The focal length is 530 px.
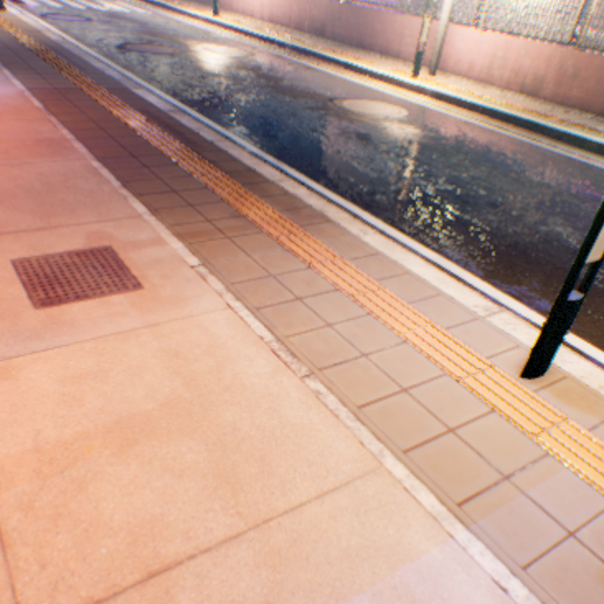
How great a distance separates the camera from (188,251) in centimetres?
396

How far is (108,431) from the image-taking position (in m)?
2.32

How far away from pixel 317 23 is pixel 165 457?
17.7m

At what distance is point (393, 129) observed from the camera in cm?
914

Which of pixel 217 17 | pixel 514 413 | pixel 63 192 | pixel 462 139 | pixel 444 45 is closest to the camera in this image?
pixel 514 413

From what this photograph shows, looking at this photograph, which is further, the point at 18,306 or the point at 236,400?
the point at 18,306

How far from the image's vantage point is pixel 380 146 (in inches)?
320

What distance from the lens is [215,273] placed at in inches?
147

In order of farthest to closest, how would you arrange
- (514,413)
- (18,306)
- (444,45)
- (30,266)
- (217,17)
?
(217,17) > (444,45) > (30,266) > (18,306) > (514,413)

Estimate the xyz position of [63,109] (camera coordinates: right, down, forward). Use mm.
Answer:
(-3018, -2375, 6914)

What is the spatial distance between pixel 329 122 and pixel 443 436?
24.1ft

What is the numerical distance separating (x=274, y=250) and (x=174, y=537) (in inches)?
103

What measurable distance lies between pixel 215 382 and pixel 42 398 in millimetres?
830

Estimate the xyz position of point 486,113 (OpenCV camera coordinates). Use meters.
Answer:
(3.53, -3.56, 10.77)

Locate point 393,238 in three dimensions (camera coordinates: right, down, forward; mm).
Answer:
(871, -578, 5195)

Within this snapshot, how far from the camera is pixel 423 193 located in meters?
6.46

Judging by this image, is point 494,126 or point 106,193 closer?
point 106,193

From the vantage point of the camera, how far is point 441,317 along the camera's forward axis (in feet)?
11.7

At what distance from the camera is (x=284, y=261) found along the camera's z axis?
13.2ft

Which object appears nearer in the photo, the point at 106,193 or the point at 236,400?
the point at 236,400

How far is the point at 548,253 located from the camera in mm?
5346

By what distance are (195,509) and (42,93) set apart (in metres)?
7.29

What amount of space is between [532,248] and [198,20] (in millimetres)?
17813
